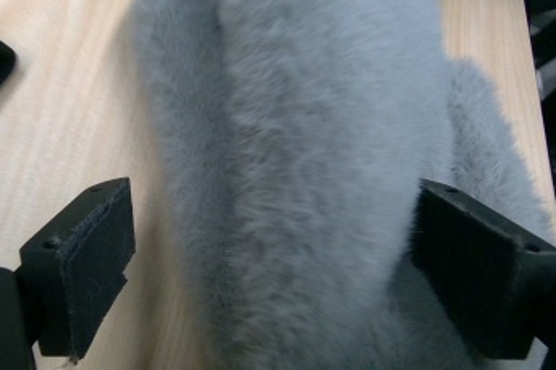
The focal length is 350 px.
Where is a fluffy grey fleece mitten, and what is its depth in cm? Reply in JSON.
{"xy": [317, 109], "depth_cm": 7.8}
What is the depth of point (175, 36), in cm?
12.5
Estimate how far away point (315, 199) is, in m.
0.076
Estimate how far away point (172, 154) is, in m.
0.124
